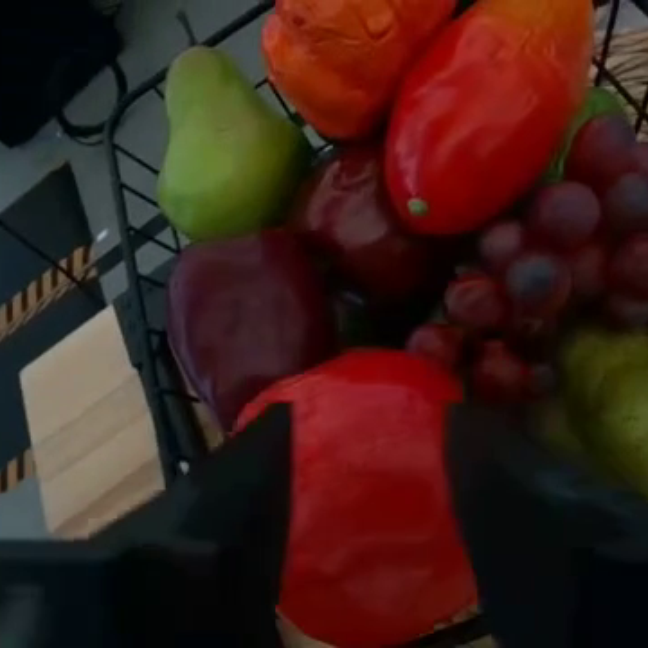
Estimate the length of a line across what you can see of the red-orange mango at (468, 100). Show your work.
True size ≈ 5.6 cm
Edges: (407, 71), (561, 145)
Size in pixels = √((561 - 407)² + (145 - 71)²) = 171 px
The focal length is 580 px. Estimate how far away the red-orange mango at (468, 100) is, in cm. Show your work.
Depth = focal length × true size / size in pixels = 580 × 5.6 / 171 = 19.0 cm
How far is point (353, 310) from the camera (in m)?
0.224
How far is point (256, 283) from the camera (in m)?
0.205
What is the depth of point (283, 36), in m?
0.207
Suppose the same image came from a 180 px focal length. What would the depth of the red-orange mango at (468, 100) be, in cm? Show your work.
Depth = focal length × true size / size in pixels = 180 × 5.6 / 171 = 5.9 cm
